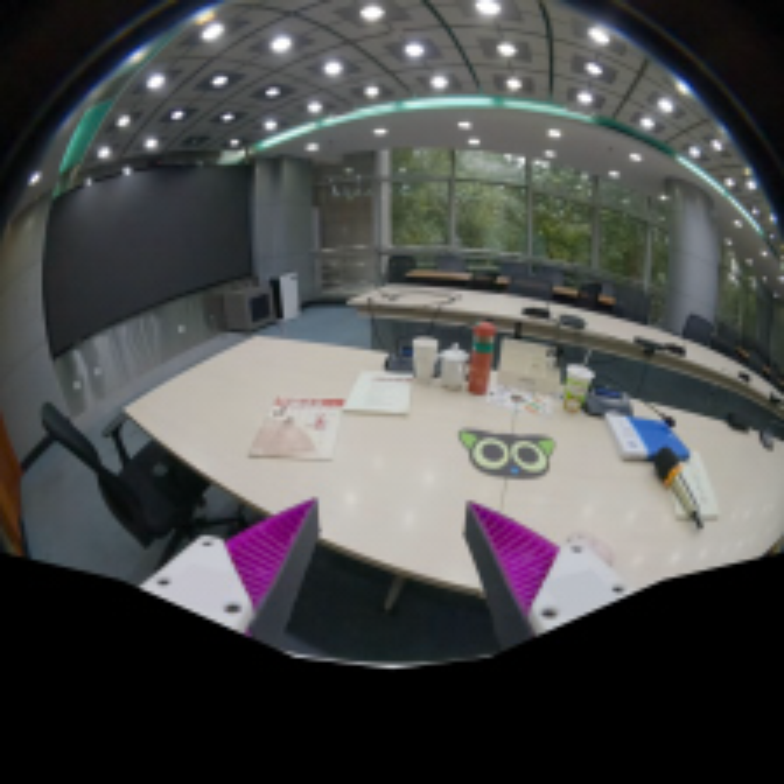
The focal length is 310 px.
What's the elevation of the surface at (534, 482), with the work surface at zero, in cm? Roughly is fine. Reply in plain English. It's 0 cm up.
